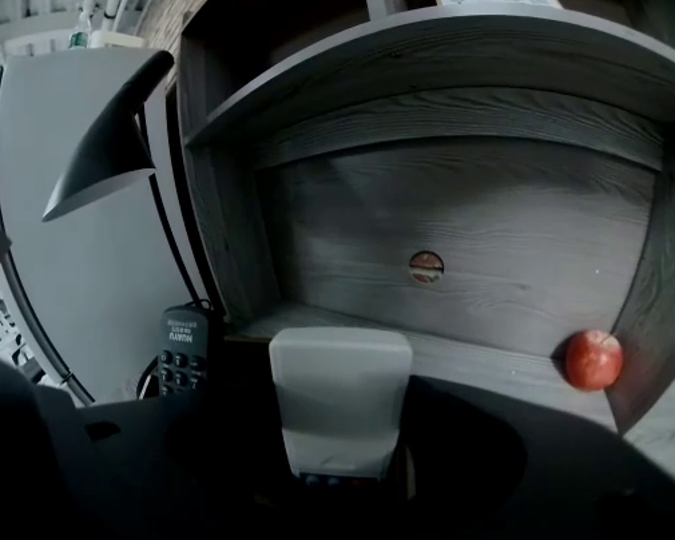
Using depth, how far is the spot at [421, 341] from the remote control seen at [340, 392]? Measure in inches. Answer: Approx. 10.5 in.
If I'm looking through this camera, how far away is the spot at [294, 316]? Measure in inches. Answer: Approx. 16.0 in.
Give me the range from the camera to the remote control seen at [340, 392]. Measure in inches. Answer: Approx. 2.9 in.
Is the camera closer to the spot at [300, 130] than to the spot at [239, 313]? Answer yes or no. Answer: Yes.
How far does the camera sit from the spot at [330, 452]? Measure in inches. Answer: Approx. 3.1 in.
